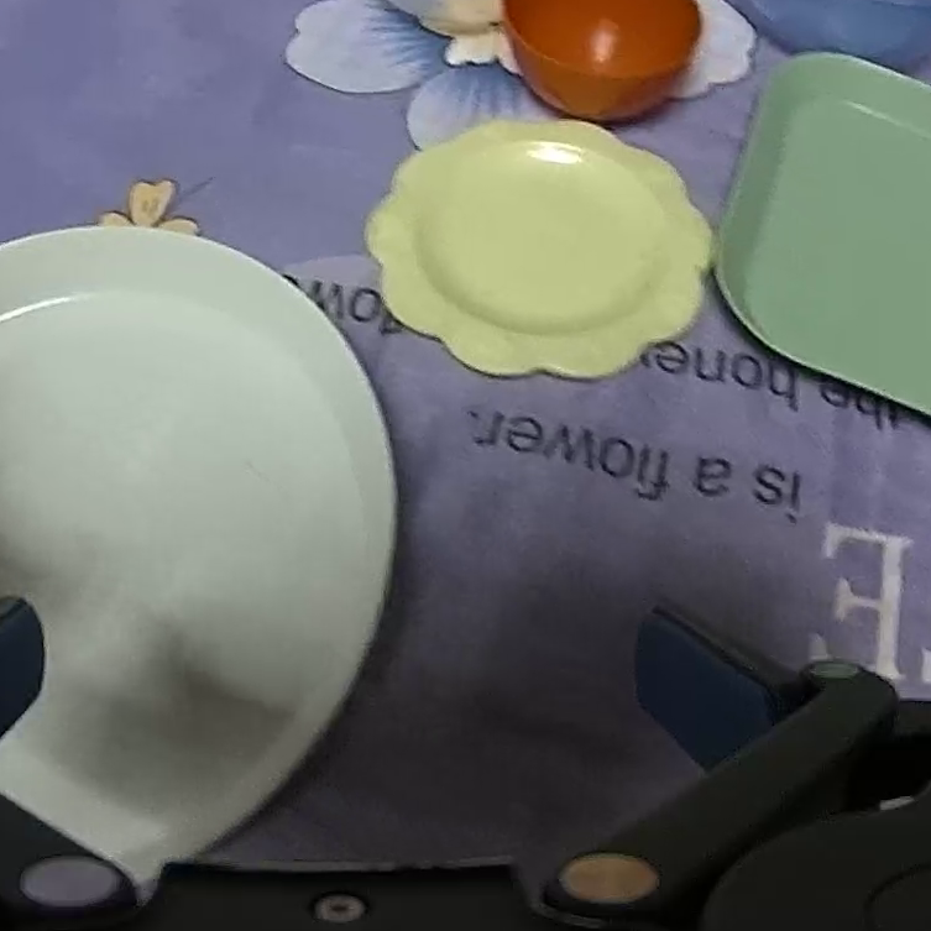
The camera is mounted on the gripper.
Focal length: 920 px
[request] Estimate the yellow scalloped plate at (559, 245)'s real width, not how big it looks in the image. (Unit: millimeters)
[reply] about 98 millimeters
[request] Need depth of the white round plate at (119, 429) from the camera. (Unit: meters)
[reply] about 0.233 meters
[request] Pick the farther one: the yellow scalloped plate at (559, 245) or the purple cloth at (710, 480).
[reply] the yellow scalloped plate
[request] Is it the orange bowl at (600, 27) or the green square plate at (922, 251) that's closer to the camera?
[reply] the green square plate
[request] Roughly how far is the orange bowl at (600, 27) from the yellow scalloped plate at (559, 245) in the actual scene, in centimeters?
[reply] about 9.0 centimeters
